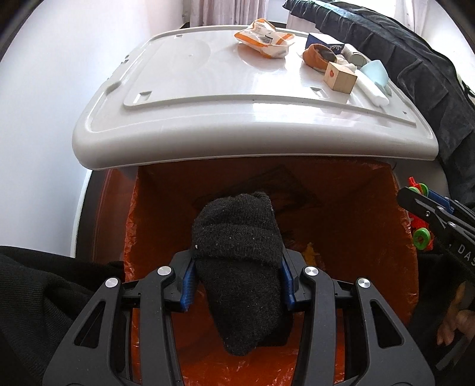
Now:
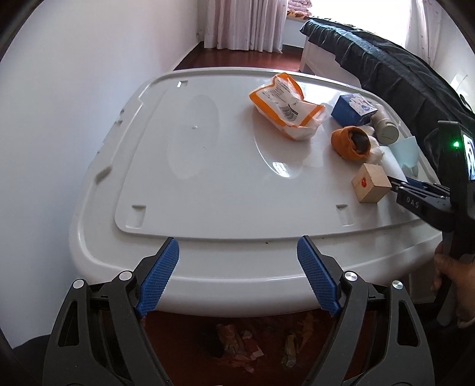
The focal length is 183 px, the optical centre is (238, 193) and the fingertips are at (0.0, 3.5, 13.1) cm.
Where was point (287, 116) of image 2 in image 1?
[264, 41]
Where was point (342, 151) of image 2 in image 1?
[312, 62]
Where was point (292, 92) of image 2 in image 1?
[267, 27]
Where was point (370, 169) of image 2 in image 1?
[335, 64]
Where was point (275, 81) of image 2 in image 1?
[255, 24]
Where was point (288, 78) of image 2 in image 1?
[264, 21]
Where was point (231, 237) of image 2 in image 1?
[222, 95]
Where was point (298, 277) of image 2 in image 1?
[279, 113]
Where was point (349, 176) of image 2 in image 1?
[321, 77]
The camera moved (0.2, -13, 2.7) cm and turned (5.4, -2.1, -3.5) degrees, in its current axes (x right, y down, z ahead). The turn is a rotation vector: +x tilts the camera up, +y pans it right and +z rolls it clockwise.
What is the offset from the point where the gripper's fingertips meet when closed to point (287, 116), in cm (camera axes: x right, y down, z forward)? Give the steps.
In image 1: (264, 41)
Lens distortion: too large to triangulate
Depth by eye ≈ 22.7 cm
Right of the camera ≈ 6.6 cm
Down from the camera ≈ -10.4 cm
From the fingertips = (right, down, depth) − fingertips = (6.6, -10.4, 22.7) − (0.0, 3.5, 13.1) = (6.6, -13.9, 9.6) cm
Would the fingertips close on that exact spot? no
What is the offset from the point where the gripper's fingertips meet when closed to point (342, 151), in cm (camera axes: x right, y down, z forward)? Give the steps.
In image 1: (312, 62)
Lens distortion: too large to triangulate
Depth by eye ≈ 21.7 cm
Right of the camera ≈ 14.2 cm
Down from the camera ≈ -5.7 cm
From the fingertips = (right, down, depth) − fingertips = (14.2, -5.7, 21.7) − (0.0, 3.5, 13.1) = (14.2, -9.2, 8.6) cm
Would the fingertips close on that exact spot? no
